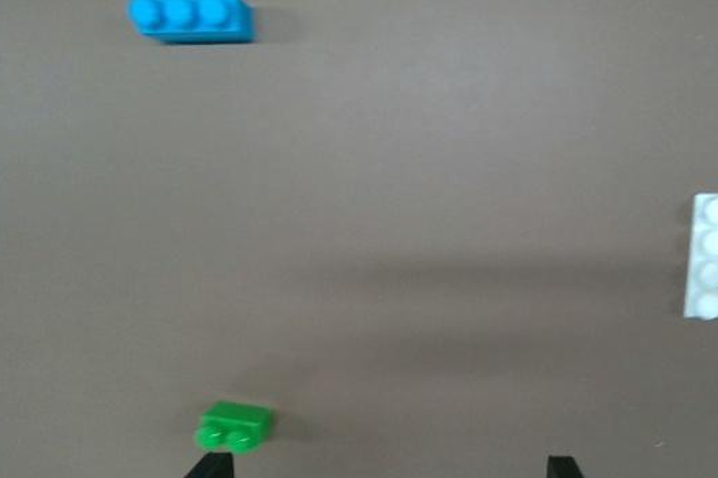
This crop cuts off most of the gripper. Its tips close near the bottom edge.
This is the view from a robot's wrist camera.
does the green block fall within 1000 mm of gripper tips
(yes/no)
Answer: Yes
